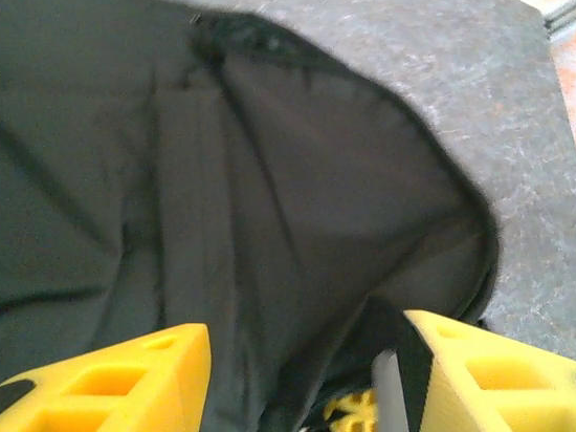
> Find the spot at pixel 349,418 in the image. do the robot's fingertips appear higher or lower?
In the image, the robot's fingertips appear higher than the spot at pixel 349,418.
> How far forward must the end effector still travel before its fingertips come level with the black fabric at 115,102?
About 182mm, forward only.
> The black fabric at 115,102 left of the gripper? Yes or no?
yes
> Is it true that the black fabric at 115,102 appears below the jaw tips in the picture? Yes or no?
No.
